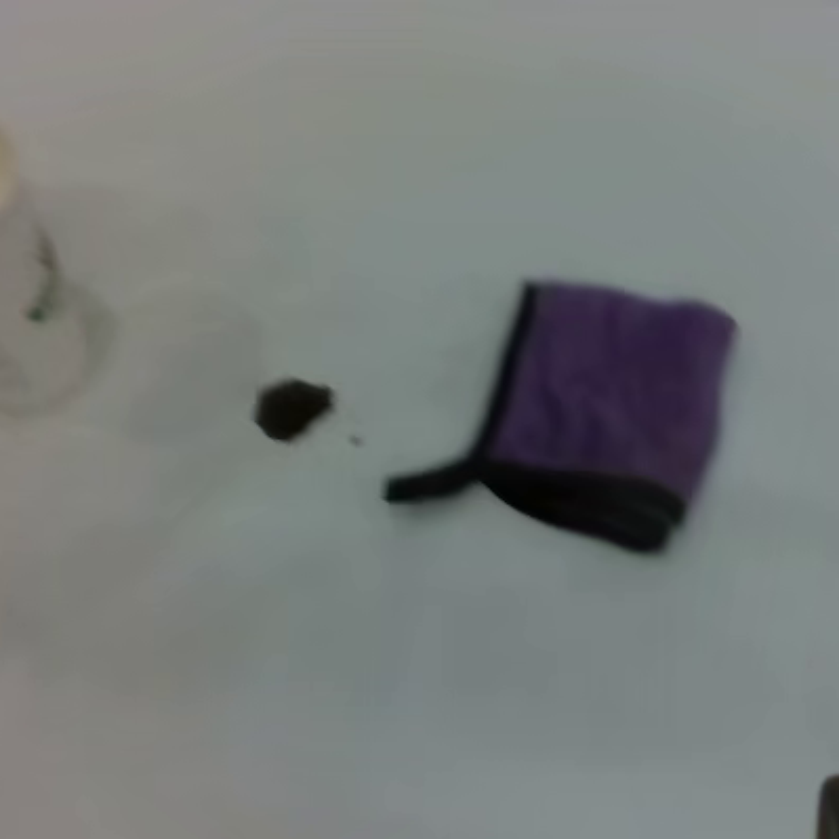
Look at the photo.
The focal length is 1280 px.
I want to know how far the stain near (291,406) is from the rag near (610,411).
15.8 cm.
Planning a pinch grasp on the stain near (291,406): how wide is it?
3.6 cm.
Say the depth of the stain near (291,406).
62.2 cm.
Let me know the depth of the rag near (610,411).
58.6 cm.
